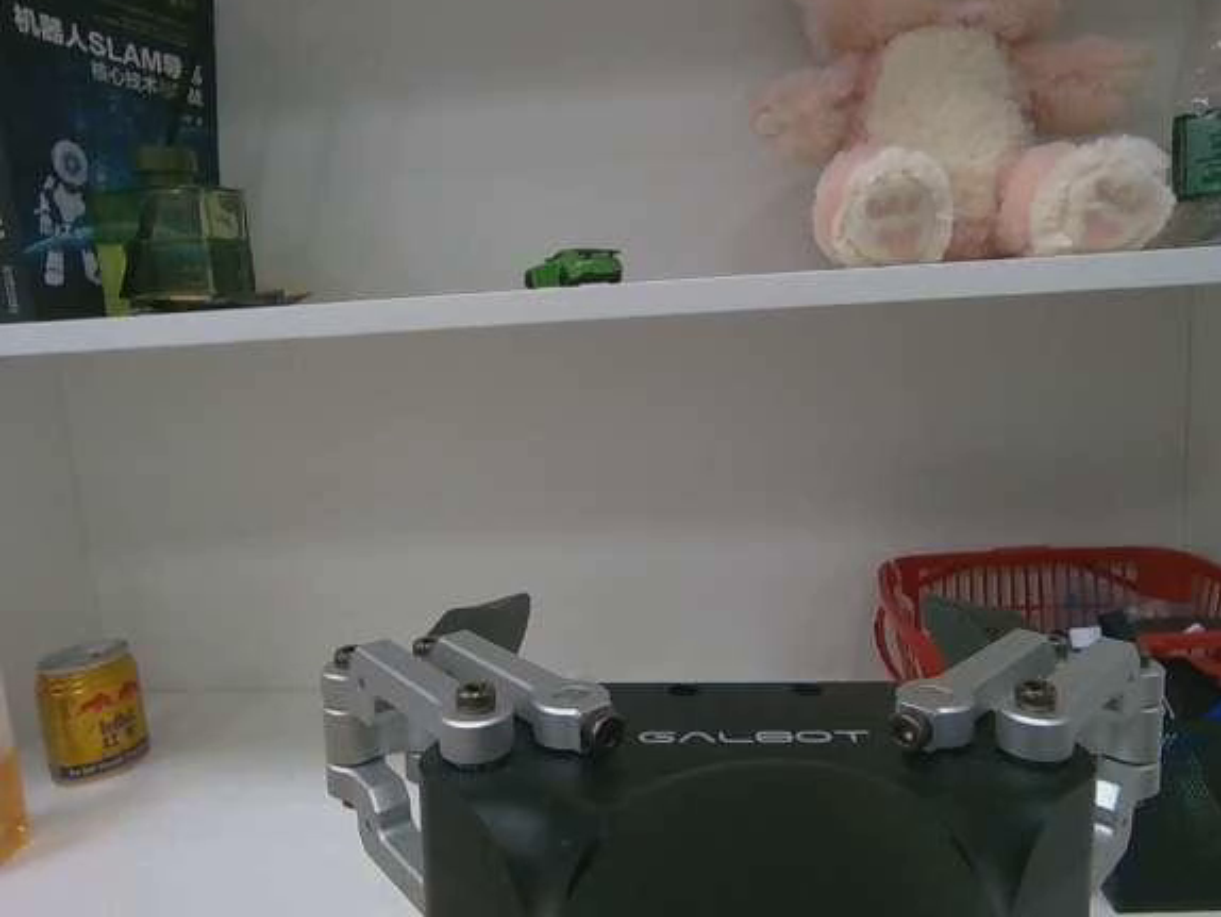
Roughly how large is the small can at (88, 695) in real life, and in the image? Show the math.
Actual span ≈ 9.9 cm
Endpoints: (79, 644), (104, 774)
Span in the image = √((104 − 79)² + (774 − 644)²) = 132 px
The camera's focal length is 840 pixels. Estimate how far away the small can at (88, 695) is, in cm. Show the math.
Depth = focal length × actual span ÷ span in the image = 840 × 9.9 ÷ 132 = 63.0 cm
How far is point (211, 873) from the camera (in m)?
0.516
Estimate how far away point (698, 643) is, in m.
0.718
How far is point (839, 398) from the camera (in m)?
0.676
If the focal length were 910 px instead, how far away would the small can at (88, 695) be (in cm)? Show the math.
Depth = focal length × actual span ÷ span in the image = 910 × 9.9 ÷ 132 = 68.2 cm
